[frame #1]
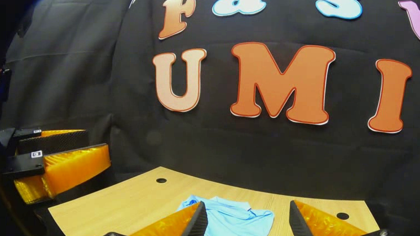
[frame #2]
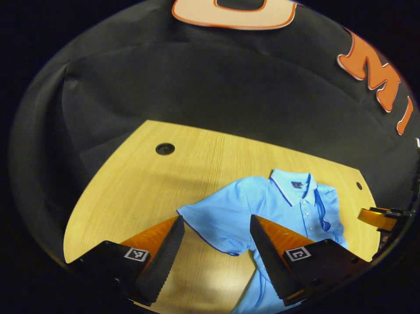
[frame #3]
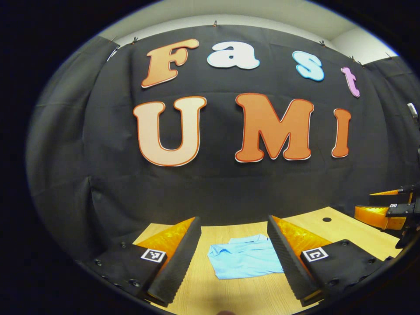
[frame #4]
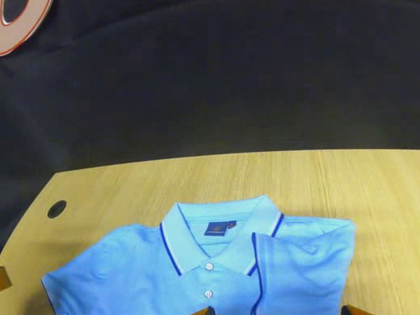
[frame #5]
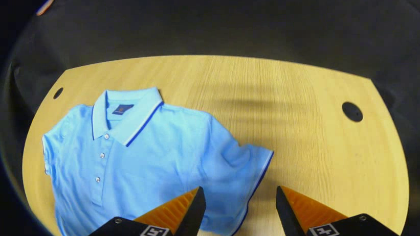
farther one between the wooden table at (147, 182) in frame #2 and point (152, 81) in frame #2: point (152, 81) in frame #2
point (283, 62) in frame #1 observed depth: 52.8 centimeters
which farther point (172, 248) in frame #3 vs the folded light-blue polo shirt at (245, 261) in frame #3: the folded light-blue polo shirt at (245, 261) in frame #3
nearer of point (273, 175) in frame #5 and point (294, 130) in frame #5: point (273, 175) in frame #5
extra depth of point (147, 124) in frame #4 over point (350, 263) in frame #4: 20.3 centimeters
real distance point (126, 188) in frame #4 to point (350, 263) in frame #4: 38.6 centimeters
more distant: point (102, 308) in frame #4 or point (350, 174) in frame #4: point (350, 174) in frame #4
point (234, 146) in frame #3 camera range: 55.9 centimeters
